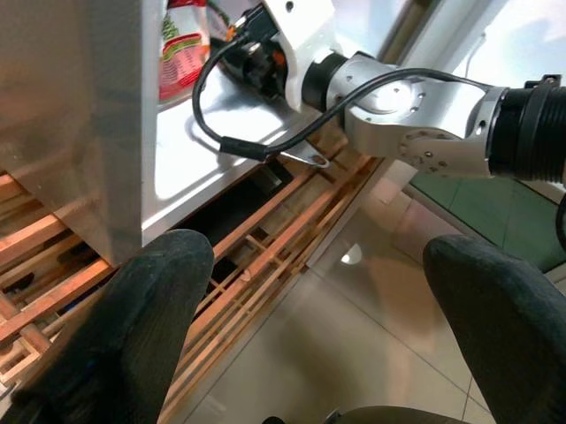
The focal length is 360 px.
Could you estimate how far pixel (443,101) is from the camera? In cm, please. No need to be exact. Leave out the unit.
24

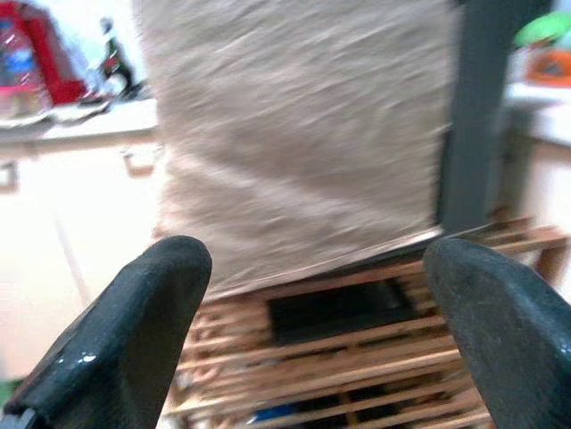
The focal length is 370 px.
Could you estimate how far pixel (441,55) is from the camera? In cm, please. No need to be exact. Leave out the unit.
37

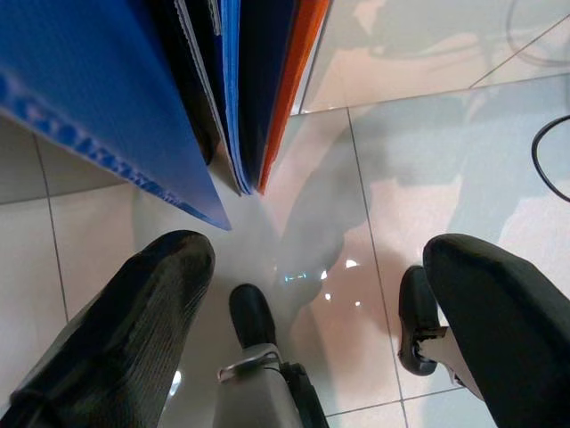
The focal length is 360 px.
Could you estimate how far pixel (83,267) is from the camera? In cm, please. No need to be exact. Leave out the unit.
63

